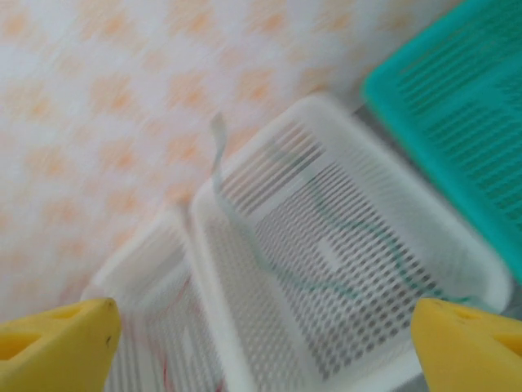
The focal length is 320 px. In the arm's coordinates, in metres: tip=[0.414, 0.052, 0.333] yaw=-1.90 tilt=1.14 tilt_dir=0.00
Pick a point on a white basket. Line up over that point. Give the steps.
White basket: pixel (314, 283)
Spot straight below the gripper: (453, 374)
Gap right in the image: about -0.137 m
Gap up in the image: about 0.113 m
Image right, in the arm's axes = (cos(yaw), sin(yaw)) = (cos(-1.90), sin(-1.90)) = (-0.323, -0.946)
Image up, in the arm's axes = (-sin(yaw), cos(yaw)) = (0.946, -0.323)
Move = gap right * image right + gap up * image up = -0.137 * (-0.323, -0.946) + 0.113 * (0.946, -0.323) = (0.151, 0.093) m
Target = tip + move = (0.414, 0.052) + (0.151, 0.093) = (0.565, 0.145) m
Length of the move = sqrt(0.151^2 + 0.093^2) = 0.177 m
Lined up before moving (within 0.02 m)? 0.177 >= 0.02, so no
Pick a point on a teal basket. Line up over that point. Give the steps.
Teal basket: pixel (446, 94)
Spot straight below the gripper: (453, 374)
Gap right in the image: about 0.091 m (measured in the arm's xy plane; from this camera angle, the point appears left of the landing spot)
Gap up in the image: about 0.324 m
Image right, in the arm's axes = (cos(yaw), sin(yaw)) = (cos(-1.90), sin(-1.90)) = (-0.323, -0.946)
Image up, in the arm's axes = (-sin(yaw), cos(yaw)) = (0.946, -0.323)
Move = gap right * image right + gap up * image up = 0.091 * (-0.323, -0.946) + 0.324 * (0.946, -0.323) = (0.277, -0.191) m
Target = tip + move = (0.414, 0.052) + (0.277, -0.191) = (0.691, -0.139) m
Length of the move = sqrt(0.277^2 + (-0.191)^2) = 0.336 m
Lined up before moving (within 0.02 m)? 0.336 >= 0.02, so no
